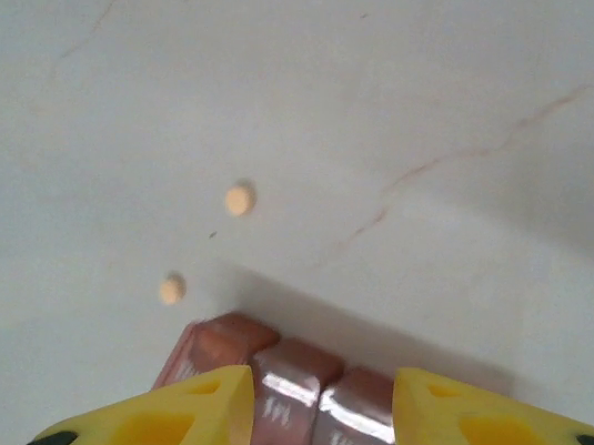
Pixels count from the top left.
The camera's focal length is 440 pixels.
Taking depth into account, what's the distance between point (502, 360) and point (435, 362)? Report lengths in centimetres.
2.1

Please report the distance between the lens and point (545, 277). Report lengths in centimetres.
12.3

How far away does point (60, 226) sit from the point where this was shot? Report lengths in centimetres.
23.9

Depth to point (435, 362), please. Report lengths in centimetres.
14.2

